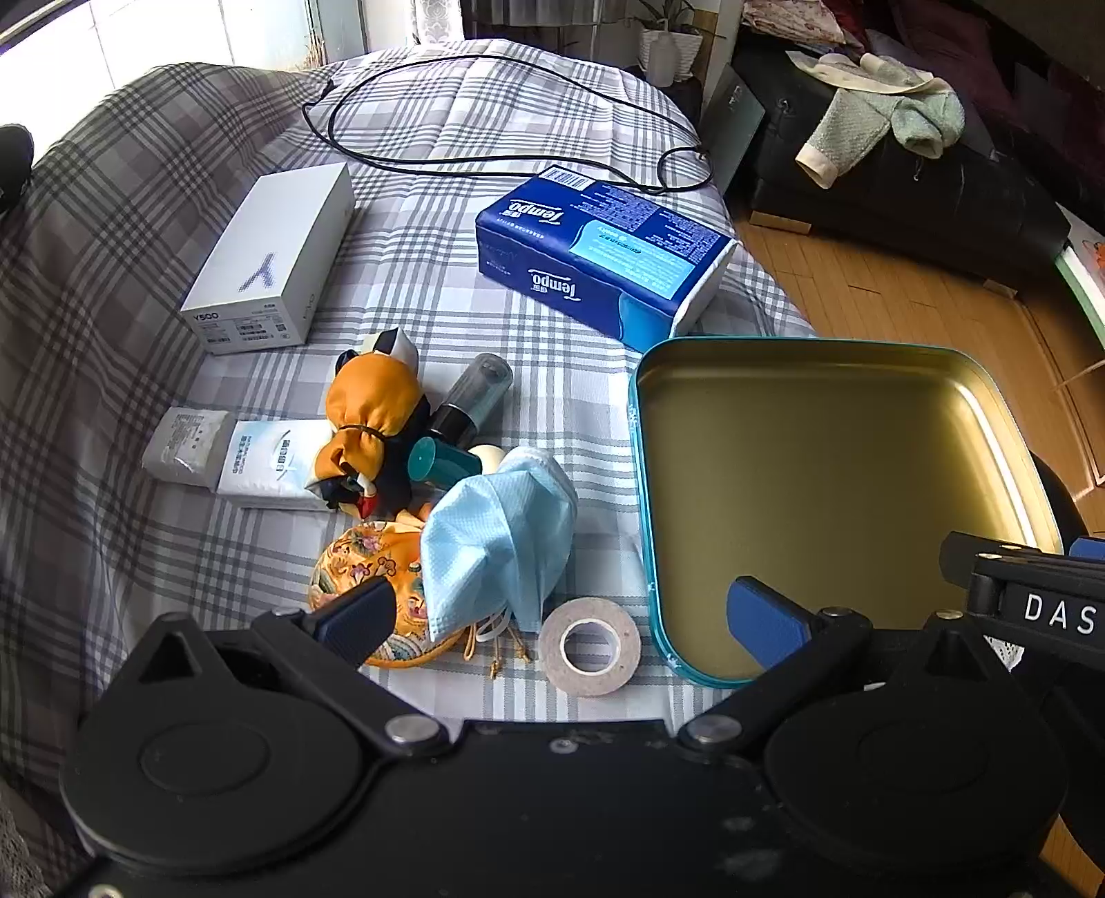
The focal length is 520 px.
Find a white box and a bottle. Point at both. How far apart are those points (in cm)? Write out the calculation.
White box: at (255, 291), depth ≈ 29.7 cm
Bottle: at (485, 381), depth ≈ 29.7 cm
Difference across the image ≈ 18.1 cm
Depth difference = 29.7 − 29.7 = 0.0 cm
Straight-line distance = √(difference across the image² + depth difference²) = √(18.1² + 0.0²) = 18.1 cm
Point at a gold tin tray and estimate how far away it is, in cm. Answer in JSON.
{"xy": [819, 469], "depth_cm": 30.3}
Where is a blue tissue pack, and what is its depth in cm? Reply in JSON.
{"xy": [581, 244], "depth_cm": 31.2}
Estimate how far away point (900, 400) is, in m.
0.332
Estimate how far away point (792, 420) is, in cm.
32.0
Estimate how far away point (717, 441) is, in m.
0.311
